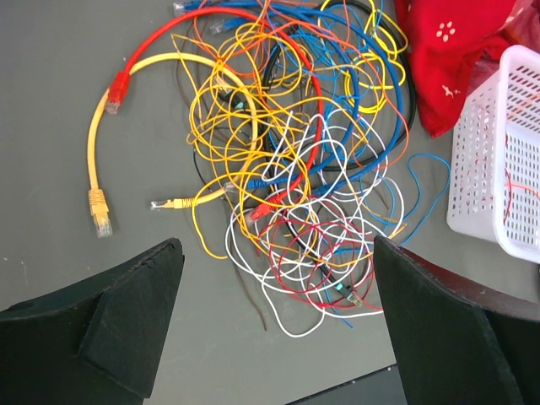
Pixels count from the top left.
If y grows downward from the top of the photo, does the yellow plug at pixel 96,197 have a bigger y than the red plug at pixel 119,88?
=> yes
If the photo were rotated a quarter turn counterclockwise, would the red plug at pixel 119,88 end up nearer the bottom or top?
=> bottom
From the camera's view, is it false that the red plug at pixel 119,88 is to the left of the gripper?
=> no
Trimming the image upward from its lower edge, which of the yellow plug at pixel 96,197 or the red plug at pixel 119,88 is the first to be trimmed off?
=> the yellow plug
